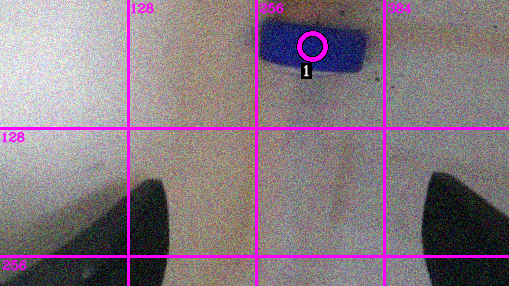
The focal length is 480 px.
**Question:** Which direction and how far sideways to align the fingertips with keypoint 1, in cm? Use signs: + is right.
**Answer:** 0.6

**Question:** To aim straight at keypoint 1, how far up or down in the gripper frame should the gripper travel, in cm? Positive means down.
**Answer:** -3.2

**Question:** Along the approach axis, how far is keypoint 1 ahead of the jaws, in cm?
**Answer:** 3.7

